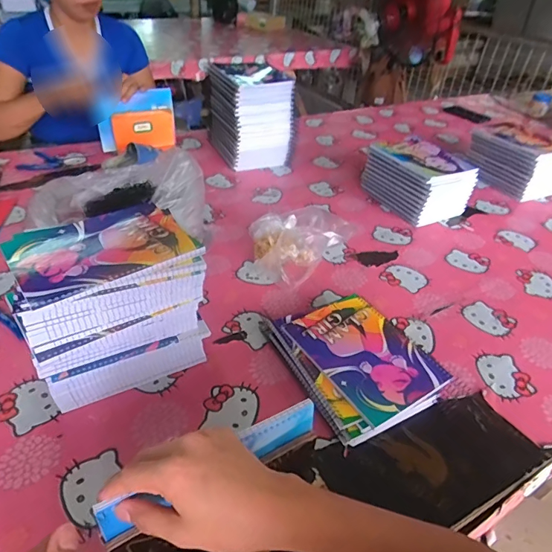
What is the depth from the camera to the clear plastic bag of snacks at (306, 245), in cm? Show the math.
Edge pixels: (249, 232), (353, 232)
Actual size across the line of sight ≈ 19.8 cm
Size in the image = 353 - 249 = 104 px
Focal length ≈ 430 px
Distance from the camera = focal length · actual size / size in the image = 430 · 19.8 / 104 = 81.9 cm
